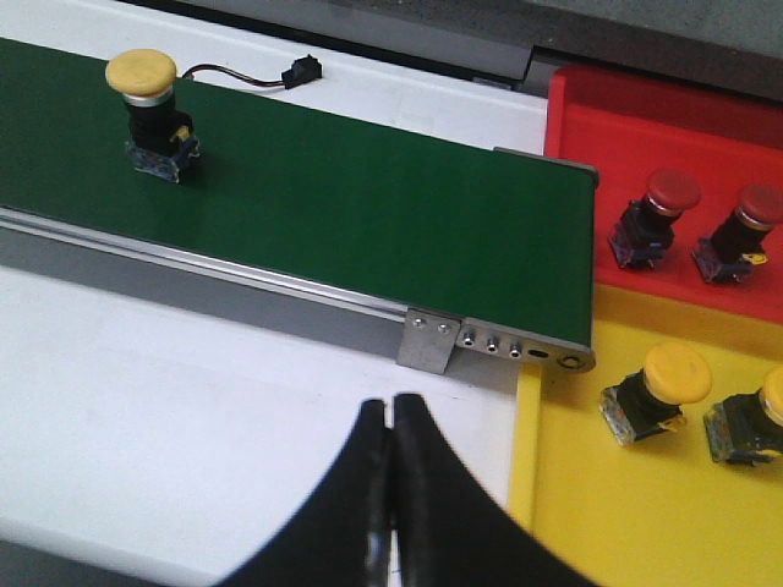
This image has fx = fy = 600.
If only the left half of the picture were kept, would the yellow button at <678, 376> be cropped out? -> Yes
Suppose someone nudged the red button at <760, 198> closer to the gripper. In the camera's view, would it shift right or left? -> Left
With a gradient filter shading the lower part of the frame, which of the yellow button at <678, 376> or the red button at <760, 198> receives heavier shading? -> The yellow button
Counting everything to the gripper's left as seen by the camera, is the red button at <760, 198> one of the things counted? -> No
